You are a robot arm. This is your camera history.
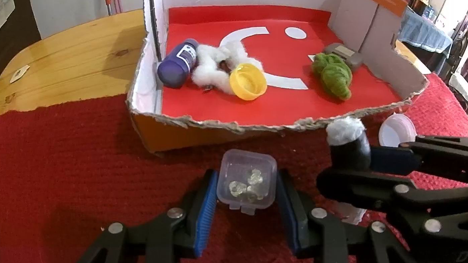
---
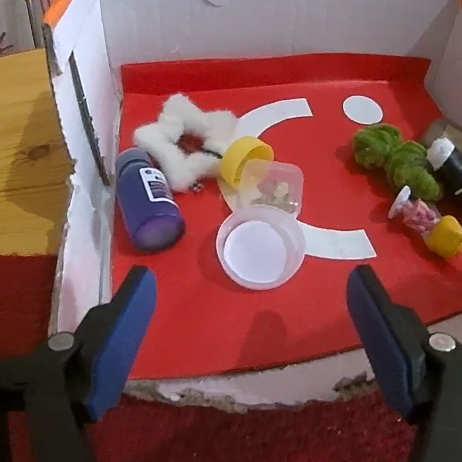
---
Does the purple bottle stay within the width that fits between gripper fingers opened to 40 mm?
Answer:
yes
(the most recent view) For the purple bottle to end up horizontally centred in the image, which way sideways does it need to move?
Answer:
right
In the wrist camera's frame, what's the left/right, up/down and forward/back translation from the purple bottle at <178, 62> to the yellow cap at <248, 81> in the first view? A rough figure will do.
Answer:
57 mm to the right, then 15 mm down, then 9 mm forward
